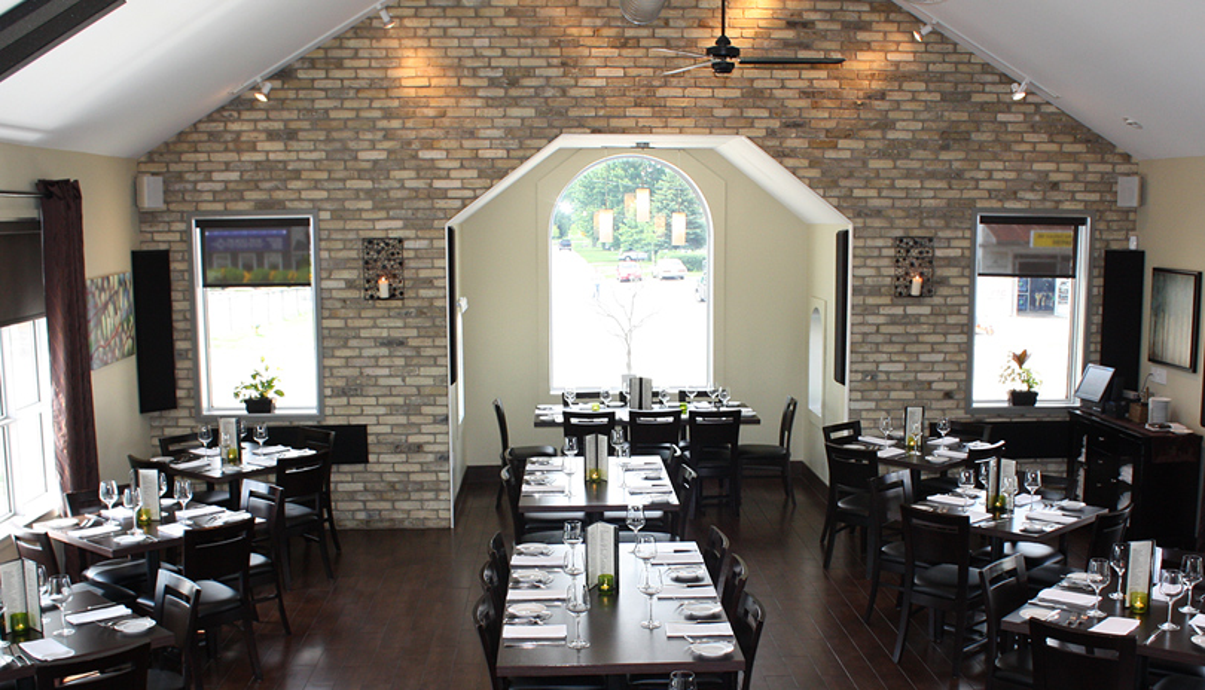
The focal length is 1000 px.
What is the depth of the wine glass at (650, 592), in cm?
474.6
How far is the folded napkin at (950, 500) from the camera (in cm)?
673.0
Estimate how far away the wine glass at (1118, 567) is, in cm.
506.2
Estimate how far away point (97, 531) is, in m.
6.13
